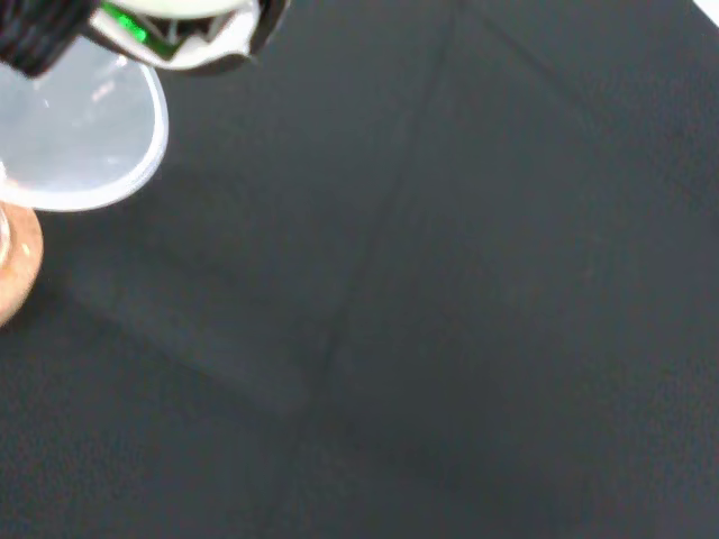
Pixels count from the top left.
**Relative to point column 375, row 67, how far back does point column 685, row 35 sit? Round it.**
32 cm more distance.

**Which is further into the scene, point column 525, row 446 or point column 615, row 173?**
My answer is point column 615, row 173.

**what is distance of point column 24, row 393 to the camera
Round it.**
Looks like 31 cm.

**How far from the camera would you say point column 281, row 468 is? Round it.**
That's 37 cm.

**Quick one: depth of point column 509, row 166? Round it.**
56 cm from the camera.

